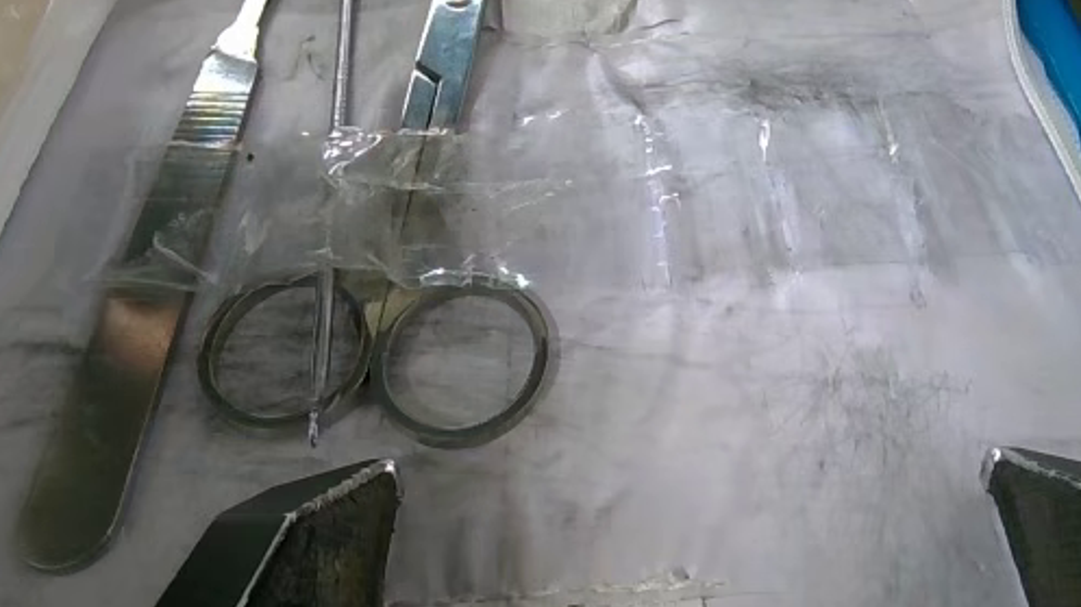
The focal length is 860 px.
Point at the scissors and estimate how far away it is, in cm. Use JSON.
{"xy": [381, 310], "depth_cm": 11.9}
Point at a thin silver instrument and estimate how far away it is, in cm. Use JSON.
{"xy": [77, 499], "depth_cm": 10.2}
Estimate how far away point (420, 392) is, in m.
0.113
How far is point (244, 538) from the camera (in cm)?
7.0
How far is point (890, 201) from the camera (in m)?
0.125
